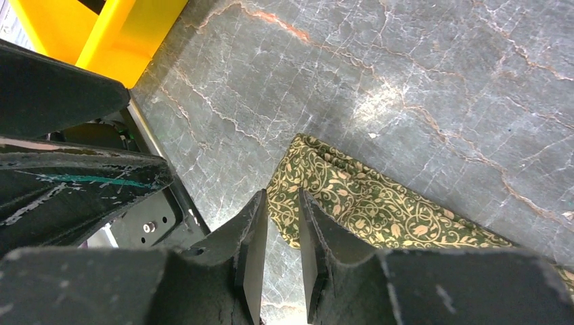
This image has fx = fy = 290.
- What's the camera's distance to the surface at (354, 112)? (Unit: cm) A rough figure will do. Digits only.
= 19
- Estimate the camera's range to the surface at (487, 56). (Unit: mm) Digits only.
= 158
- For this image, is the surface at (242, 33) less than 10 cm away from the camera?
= no
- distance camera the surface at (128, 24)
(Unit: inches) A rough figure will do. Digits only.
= 9
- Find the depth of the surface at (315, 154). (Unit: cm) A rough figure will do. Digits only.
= 18
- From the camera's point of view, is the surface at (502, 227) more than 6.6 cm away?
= yes
